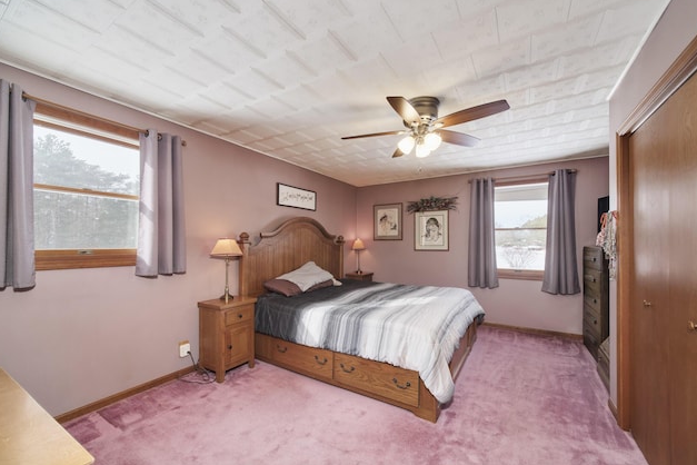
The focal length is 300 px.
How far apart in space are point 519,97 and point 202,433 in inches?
138

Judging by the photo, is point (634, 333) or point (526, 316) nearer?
point (634, 333)

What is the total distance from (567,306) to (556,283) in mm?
384

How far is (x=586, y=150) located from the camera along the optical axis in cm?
385

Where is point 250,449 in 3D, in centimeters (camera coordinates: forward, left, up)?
(197, 64, -141)

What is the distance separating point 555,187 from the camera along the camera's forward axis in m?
4.24

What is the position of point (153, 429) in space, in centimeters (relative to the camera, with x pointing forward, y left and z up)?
(217, 139, -141)

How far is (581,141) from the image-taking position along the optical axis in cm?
352

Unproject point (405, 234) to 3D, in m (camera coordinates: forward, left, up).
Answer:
(5.59, -1.04, -0.03)

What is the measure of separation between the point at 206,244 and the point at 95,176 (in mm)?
1120

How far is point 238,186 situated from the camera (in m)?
3.69

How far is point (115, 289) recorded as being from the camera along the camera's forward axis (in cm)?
258

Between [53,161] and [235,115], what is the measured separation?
1408 millimetres

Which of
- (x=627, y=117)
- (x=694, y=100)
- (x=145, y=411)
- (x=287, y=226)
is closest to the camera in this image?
(x=694, y=100)

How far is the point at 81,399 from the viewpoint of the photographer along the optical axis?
7.76 ft

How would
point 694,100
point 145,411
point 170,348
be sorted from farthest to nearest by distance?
point 170,348
point 145,411
point 694,100

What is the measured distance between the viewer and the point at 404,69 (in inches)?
81.6

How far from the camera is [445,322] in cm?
264

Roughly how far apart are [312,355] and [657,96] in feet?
10.0

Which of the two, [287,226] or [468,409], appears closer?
[468,409]

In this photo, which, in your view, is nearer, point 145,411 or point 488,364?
point 145,411

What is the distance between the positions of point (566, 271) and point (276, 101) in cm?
427

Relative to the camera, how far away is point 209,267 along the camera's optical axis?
3.33 meters
